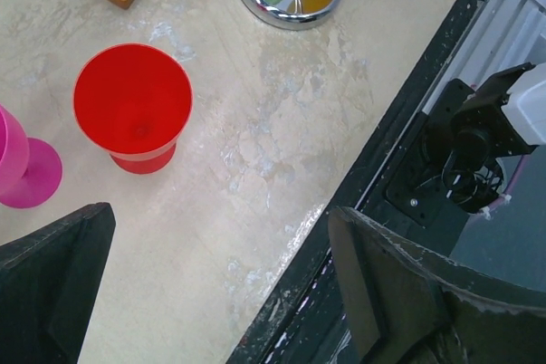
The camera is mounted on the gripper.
- Tell me: right or left, which direction moves the gripper away from the red cup at column 134, row 87?
= right
- would the gripper's fingertips end up short of the red cup at column 134, row 87 after going 400 mm forward?
= No.
